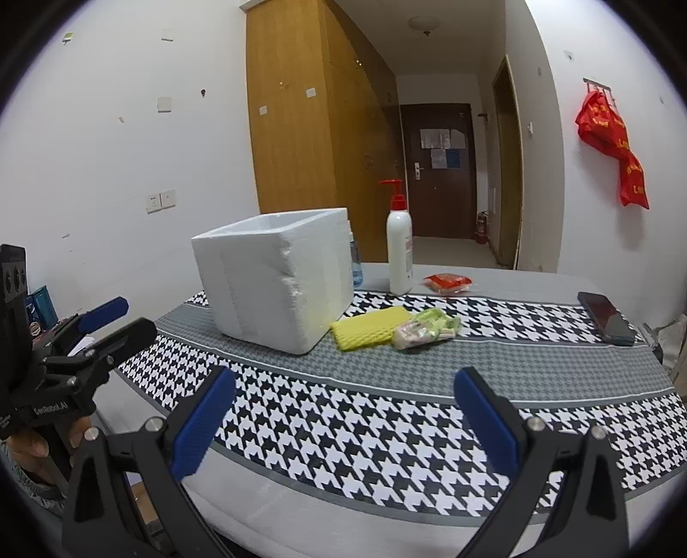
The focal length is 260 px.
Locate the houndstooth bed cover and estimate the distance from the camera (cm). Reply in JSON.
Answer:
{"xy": [387, 412], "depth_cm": 23.3}

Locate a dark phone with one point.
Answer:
(606, 318)

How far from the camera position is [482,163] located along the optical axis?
3017 millimetres

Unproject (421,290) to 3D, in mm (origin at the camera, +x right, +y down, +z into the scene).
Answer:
(142, -2, 470)

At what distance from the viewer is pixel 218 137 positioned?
1239mm

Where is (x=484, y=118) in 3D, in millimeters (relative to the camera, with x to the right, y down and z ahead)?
(1910, -2365, 2630)

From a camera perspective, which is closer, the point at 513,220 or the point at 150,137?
the point at 150,137

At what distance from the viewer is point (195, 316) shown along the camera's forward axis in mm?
465

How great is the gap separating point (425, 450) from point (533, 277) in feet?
1.536

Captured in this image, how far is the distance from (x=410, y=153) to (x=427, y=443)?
3926mm

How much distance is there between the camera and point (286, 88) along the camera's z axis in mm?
1250

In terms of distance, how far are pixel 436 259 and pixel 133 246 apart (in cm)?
280.6

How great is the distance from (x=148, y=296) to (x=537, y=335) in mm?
1389

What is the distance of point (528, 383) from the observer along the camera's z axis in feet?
0.737

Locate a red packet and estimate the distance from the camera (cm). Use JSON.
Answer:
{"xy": [448, 283], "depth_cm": 43.7}

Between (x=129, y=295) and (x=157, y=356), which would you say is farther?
(x=129, y=295)

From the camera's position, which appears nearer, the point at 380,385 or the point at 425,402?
the point at 425,402

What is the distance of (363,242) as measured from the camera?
1968mm

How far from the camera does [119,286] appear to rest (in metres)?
0.843

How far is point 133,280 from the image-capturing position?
0.912m

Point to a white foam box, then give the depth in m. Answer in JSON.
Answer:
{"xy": [275, 279], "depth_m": 0.289}
